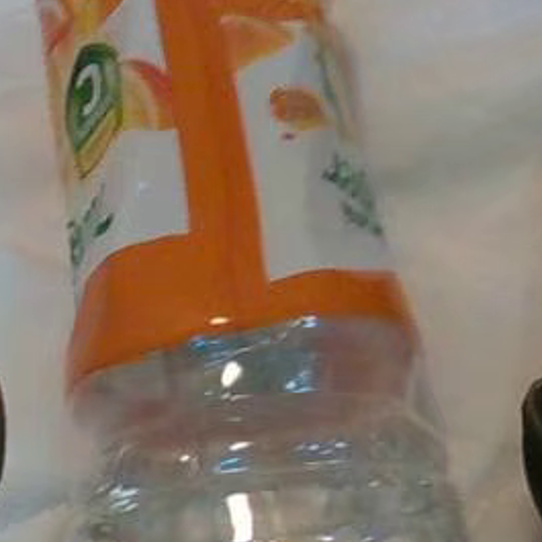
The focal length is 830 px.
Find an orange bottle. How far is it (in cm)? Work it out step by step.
Pixel: (226, 350)
Endpoints: (72, 336), (413, 320)
Span in the image = √((413 - 72)² + (336 - 320)²) = 341 px
True span ≈ 5.0 cm
Depth = focal length · true span / span in the image = 830 · 5.0 / 341 = 12.2 cm
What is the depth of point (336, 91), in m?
0.131
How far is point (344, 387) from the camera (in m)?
0.114
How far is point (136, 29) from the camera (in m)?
0.131
